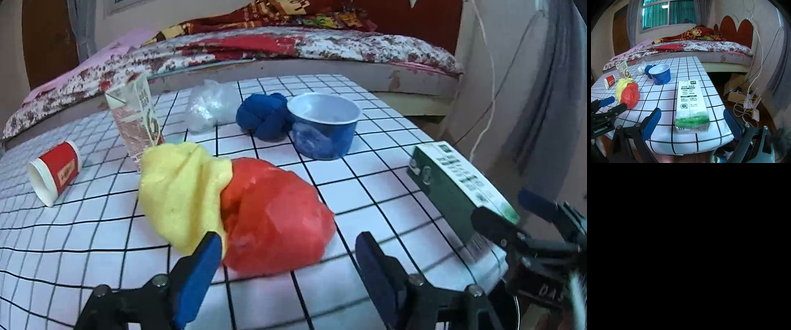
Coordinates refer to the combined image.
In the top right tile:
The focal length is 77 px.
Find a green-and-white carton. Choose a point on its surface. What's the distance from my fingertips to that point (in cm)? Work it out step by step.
Where the fingertips would meet: at (692, 107), depth ≈ 12.9 cm
Green-and-white carton: at (691, 105), depth ≈ 13.4 cm
Forward = object depth - fingertip depth = 13.4 - 12.9 = 0.5 cm
Right of the fingertips ≈ -0.2 cm
Down from the fingertips ≈ -0.2 cm
Distance = √(forward² + right² + down²) = √(0.5² + (-0.2)² + (-0.2)²) = 0.6 cm
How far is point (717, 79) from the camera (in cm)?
105.6
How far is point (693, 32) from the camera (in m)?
1.151
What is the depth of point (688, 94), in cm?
16.0
